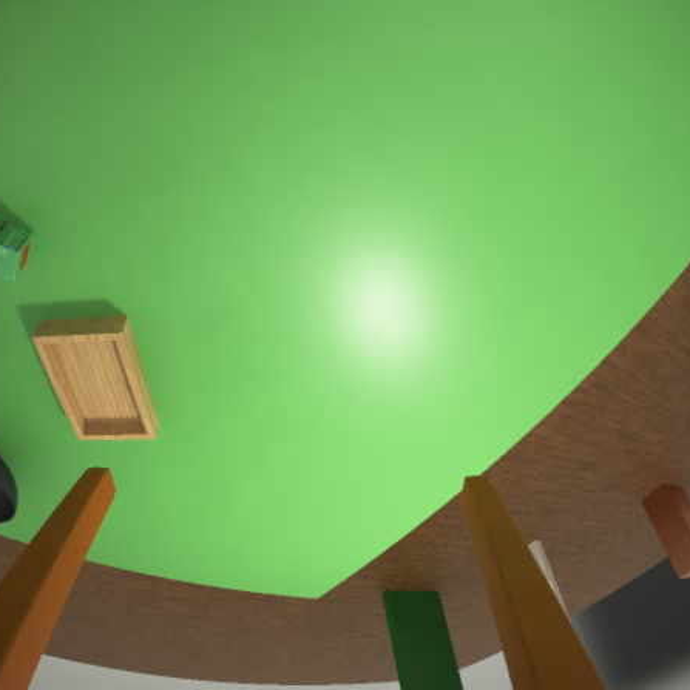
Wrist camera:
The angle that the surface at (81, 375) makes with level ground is 0°.
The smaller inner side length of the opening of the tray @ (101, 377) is 2.3 inches.
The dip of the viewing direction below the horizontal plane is 48°.
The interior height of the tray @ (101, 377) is 0.5 inches.
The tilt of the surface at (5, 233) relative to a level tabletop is 90°.
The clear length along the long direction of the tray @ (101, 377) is 4.1 inches.
